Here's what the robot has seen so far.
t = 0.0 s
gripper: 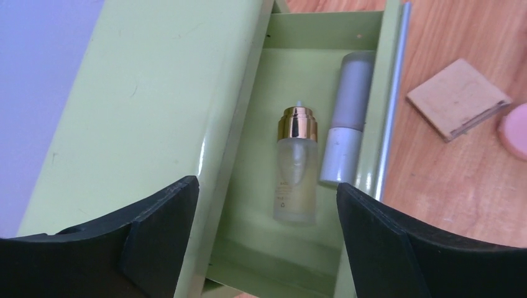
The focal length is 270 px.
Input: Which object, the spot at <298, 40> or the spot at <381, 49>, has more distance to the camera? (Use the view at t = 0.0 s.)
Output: The spot at <298, 40>
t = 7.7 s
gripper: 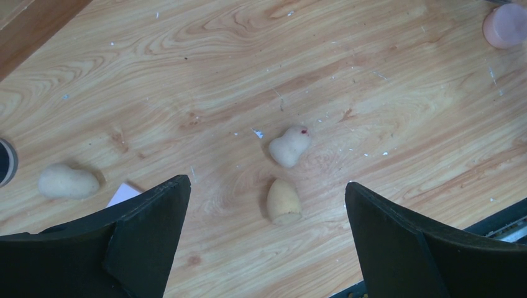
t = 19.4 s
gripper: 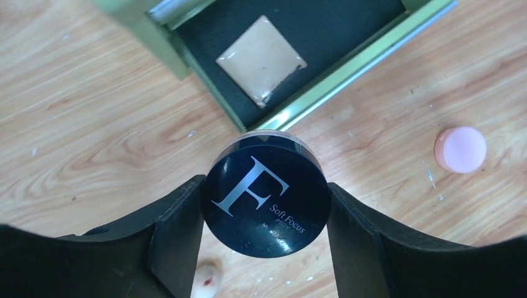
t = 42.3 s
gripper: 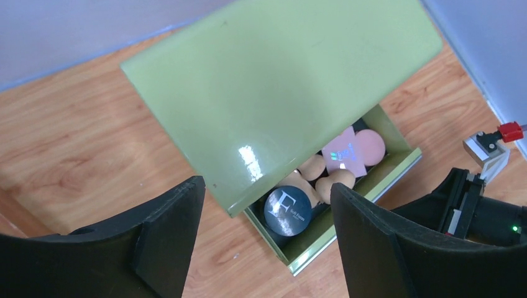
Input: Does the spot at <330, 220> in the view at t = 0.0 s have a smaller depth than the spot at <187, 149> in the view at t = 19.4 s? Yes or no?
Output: Yes
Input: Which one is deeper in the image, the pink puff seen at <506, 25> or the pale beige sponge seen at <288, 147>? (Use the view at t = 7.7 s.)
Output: The pink puff
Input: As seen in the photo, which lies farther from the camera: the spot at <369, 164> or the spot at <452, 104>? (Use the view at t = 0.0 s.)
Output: The spot at <452, 104>
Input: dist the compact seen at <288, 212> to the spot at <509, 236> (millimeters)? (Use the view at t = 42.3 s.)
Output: 238 millimetres
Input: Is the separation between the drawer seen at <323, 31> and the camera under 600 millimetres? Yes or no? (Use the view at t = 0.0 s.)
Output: Yes
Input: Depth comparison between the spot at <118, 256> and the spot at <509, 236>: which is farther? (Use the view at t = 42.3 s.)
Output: The spot at <509, 236>
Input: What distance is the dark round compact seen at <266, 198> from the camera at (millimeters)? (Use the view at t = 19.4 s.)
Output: 128 millimetres
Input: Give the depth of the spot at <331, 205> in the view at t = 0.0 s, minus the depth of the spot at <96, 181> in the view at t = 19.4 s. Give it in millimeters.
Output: -51 millimetres
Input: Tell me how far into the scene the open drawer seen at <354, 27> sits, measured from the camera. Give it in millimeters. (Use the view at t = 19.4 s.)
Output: 293 millimetres
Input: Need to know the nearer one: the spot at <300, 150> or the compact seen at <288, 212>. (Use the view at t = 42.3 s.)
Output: The spot at <300, 150>
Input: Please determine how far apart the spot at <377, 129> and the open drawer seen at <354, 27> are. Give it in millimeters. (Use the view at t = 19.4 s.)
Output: 117 millimetres
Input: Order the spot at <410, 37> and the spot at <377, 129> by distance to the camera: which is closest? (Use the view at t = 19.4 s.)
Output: The spot at <410, 37>
